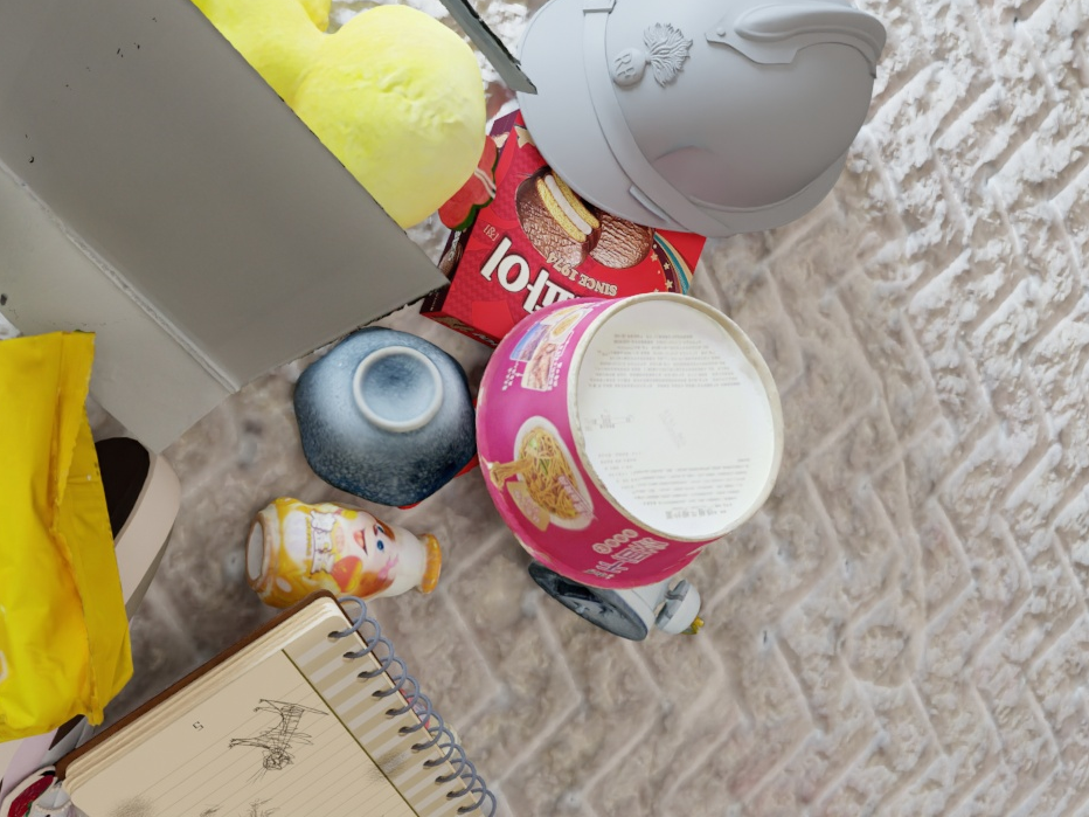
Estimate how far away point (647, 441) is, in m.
0.57
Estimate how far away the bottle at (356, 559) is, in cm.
61.8
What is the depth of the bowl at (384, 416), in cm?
60.7
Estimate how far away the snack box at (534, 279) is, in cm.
67.6
